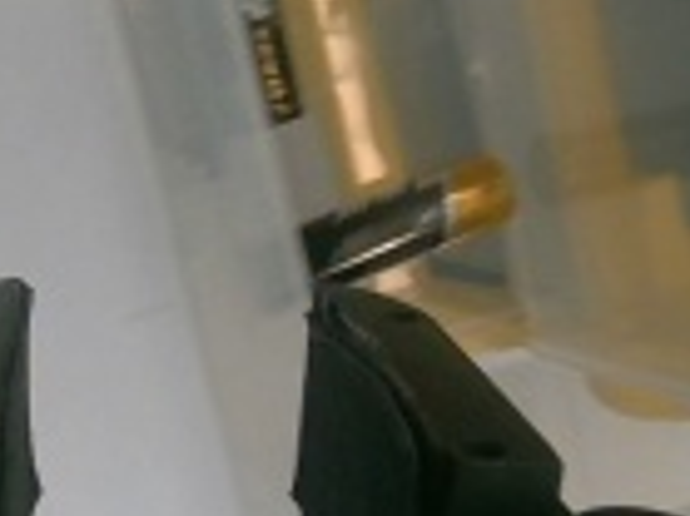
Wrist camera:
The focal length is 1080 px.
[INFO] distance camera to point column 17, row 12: 29.7 cm.
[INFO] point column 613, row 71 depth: 23.1 cm.
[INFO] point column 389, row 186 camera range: 31.8 cm.
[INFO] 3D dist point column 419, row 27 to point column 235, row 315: 10.1 cm.
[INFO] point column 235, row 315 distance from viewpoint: 33.3 cm.
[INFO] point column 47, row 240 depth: 30.6 cm.
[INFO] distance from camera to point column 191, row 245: 32.5 cm.
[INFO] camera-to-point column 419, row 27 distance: 28.6 cm.
